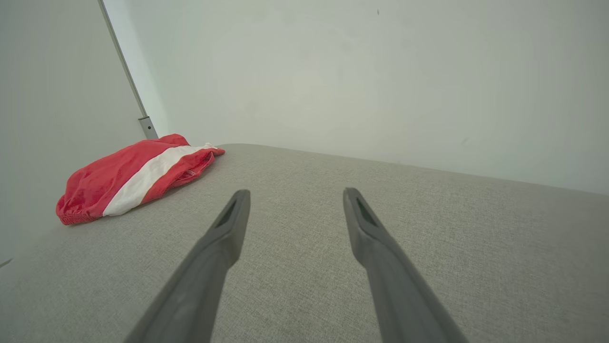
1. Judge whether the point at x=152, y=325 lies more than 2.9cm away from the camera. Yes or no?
yes
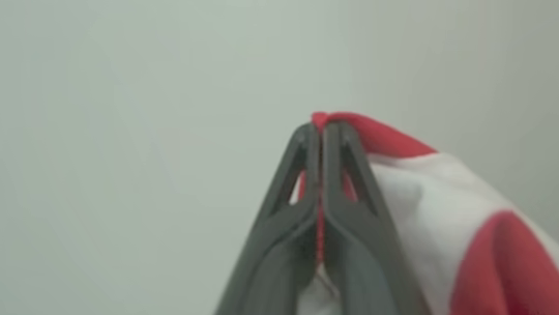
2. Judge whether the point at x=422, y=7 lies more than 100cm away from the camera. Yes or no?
no
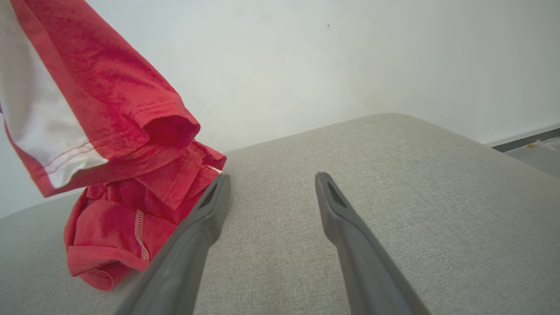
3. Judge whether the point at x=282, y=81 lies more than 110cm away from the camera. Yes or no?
no
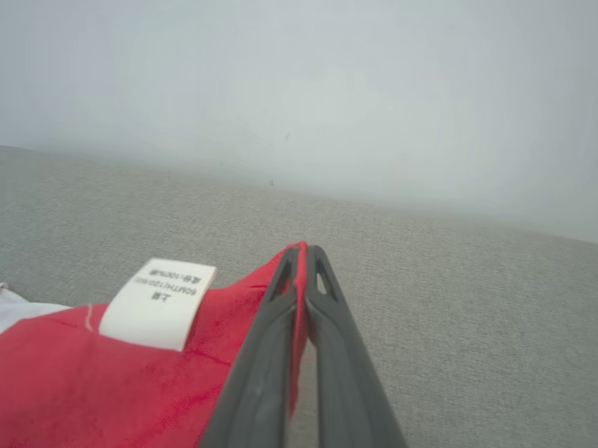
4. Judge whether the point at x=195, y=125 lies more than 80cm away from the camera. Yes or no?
no
